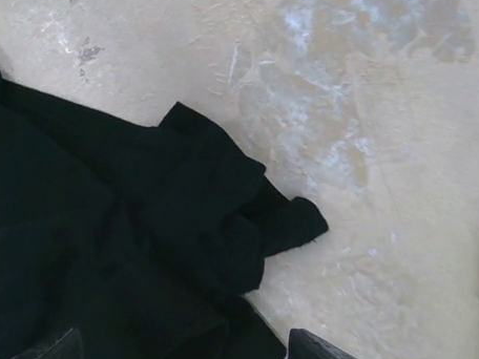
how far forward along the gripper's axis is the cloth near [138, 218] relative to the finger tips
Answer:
3.7 inches
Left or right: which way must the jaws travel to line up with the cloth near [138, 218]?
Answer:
left
